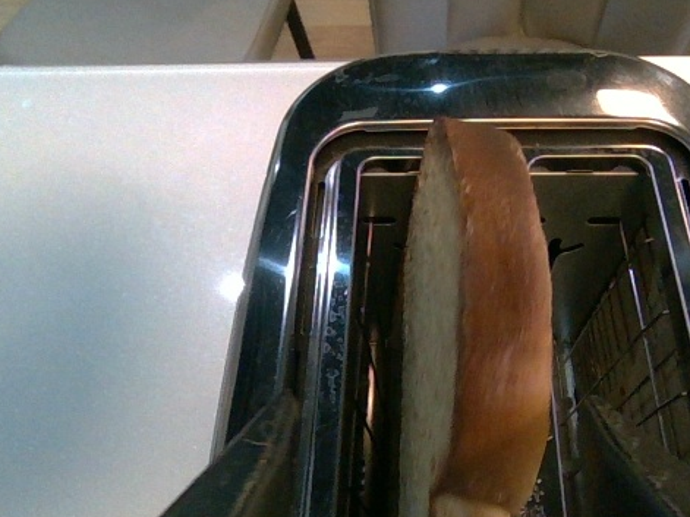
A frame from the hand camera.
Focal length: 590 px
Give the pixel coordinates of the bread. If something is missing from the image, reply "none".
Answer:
(476, 336)
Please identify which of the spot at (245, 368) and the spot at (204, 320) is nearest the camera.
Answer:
In the depth comparison of the spot at (245, 368) and the spot at (204, 320), the closer one is the spot at (245, 368).
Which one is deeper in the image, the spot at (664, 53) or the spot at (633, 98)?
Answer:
For the spot at (633, 98) versus the spot at (664, 53), the deeper object is the spot at (664, 53).
